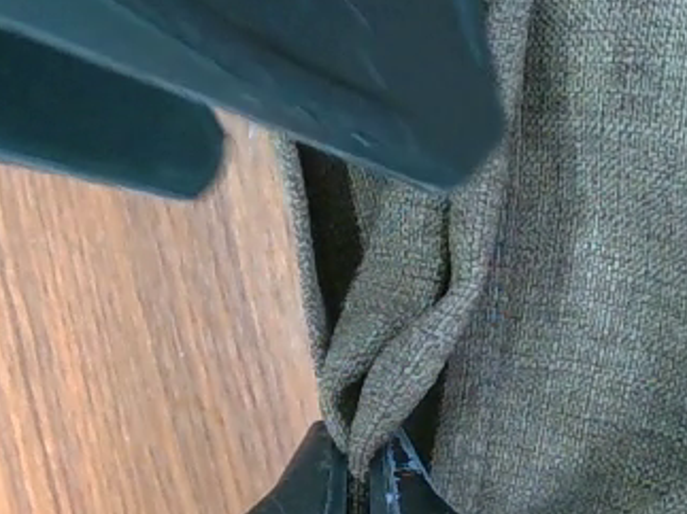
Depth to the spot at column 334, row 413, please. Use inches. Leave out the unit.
5

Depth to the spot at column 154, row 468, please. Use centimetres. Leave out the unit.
22

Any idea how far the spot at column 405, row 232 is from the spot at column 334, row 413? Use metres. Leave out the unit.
0.03

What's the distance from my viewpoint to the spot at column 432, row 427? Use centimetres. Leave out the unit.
15

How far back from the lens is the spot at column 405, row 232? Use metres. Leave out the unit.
0.14

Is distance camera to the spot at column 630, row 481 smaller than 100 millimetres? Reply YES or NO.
NO.

